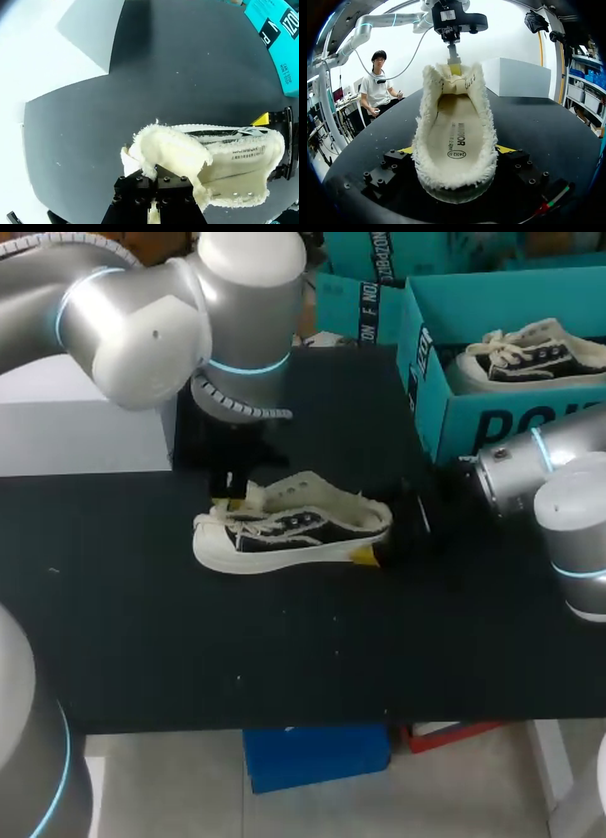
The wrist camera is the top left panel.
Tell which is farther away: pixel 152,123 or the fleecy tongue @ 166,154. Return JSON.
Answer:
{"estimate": "pixel 152,123"}
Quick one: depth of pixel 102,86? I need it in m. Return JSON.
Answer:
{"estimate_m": 0.207}
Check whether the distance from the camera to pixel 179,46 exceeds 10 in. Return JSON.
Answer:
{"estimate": false}
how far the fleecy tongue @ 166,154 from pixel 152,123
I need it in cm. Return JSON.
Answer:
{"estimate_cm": 7.0}
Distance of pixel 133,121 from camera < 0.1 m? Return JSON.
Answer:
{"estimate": false}
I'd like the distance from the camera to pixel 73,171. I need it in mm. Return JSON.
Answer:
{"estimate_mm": 195}
